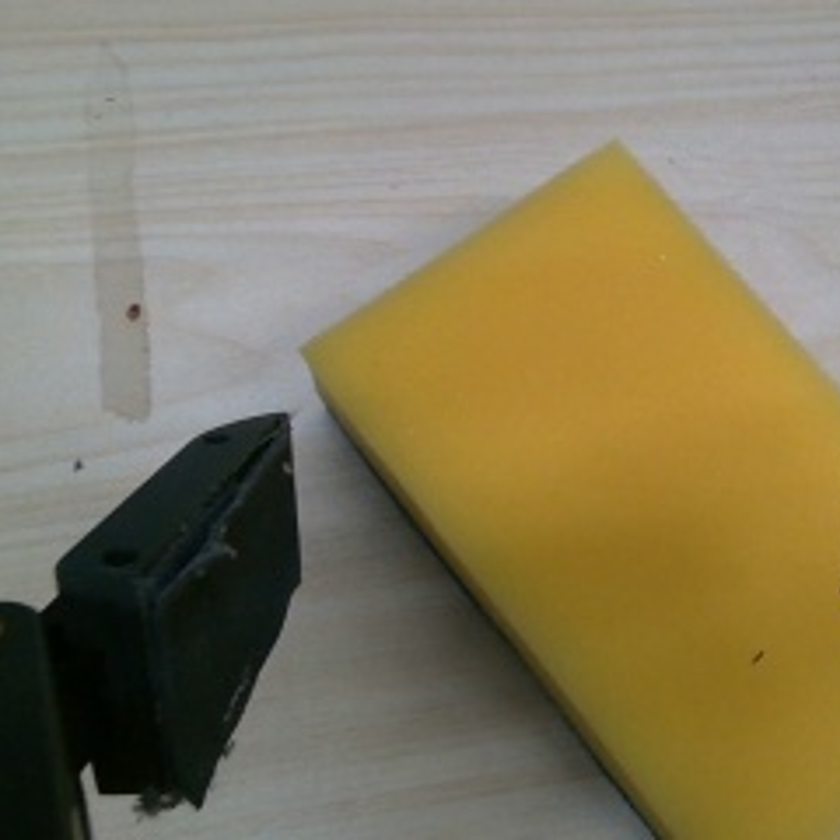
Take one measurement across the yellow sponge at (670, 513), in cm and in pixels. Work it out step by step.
Real size ≈ 6.8 cm
Edge pixels: (513, 636), (834, 387)
Apparent size = √((834 − 513)² + (636 − 387)²) = 406 px
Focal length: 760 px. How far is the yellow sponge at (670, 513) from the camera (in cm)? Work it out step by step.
Distance from the camera = focal length × real size / apparent size = 760 × 6.8 / 406 = 12.7 cm
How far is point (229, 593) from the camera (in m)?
0.077
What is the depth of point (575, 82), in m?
0.183
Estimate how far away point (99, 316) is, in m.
0.154
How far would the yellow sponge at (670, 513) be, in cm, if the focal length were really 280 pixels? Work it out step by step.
Distance from the camera = focal length × real size / apparent size = 280 × 6.8 / 406 = 4.7 cm
